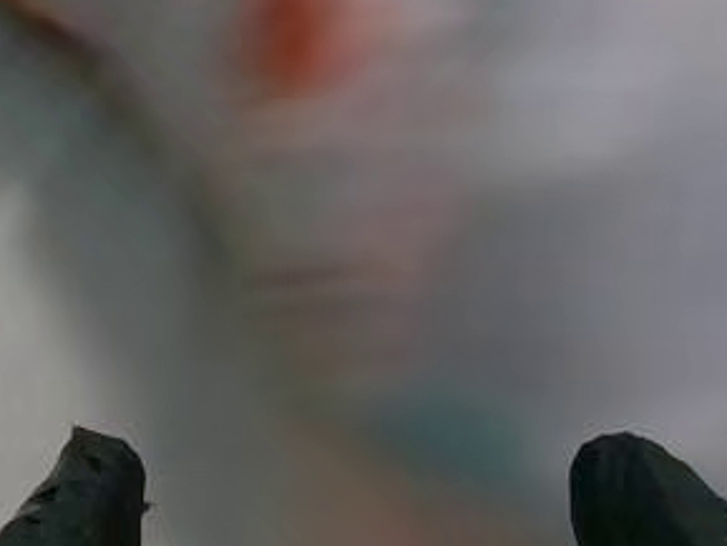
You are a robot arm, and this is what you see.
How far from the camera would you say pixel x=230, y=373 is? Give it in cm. 29.9 centimeters.
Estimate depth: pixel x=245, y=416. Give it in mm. 289 millimeters.
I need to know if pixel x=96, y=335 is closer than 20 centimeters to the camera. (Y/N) N.
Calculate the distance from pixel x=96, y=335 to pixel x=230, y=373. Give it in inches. 1.8 inches.
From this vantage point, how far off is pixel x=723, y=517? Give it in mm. 89 millimeters.
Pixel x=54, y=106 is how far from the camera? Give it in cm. 37.9 centimeters.
